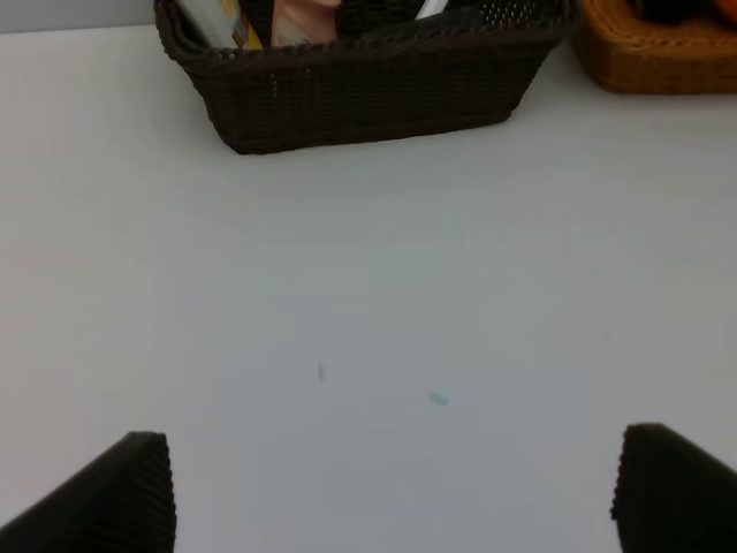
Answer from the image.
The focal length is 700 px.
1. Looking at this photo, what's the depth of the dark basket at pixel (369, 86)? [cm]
Roughly 39.4 centimetres.
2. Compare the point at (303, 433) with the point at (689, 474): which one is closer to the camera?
The point at (689, 474).
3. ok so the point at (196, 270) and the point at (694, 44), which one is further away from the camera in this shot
The point at (694, 44).
